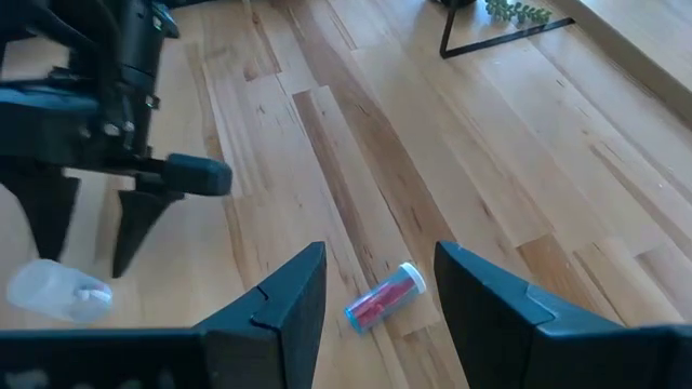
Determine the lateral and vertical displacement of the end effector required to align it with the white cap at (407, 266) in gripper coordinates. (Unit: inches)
Right: 1.2 inches, down: 3.7 inches.
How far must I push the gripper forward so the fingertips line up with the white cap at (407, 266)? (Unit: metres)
0.142 metres.
